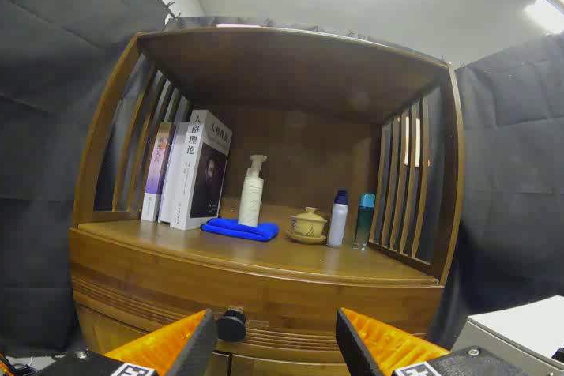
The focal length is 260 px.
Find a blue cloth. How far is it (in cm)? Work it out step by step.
Position in the image: (218, 226)
Edge pixels: (201, 226), (276, 233)
Apparent span = sqrt((276 - 201)^2 + (233 - 226)^2) = 75 px
Real span ≈ 14.9 cm
Depth = focal length * real span / apparent span = 260 * 14.9 / 75 = 51.7 cm
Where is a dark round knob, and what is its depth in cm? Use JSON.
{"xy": [232, 321], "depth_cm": 23.1}
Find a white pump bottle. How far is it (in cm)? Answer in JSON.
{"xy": [253, 182], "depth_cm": 54.9}
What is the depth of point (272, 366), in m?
0.263
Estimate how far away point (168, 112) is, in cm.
52.4
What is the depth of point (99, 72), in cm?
75.7
